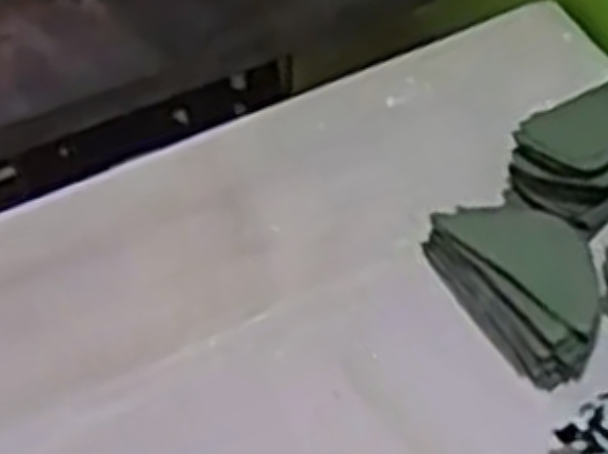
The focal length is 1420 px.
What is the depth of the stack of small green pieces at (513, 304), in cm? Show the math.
Edge pixels: (437, 212), (575, 379)
True size ≈ 11.9 cm
Size in the image = √((575 - 437)² + (379 - 212)²) = 217 px
Distance from the camera = focal length × true size / size in the image = 1420 × 11.9 / 217 = 77.9 cm
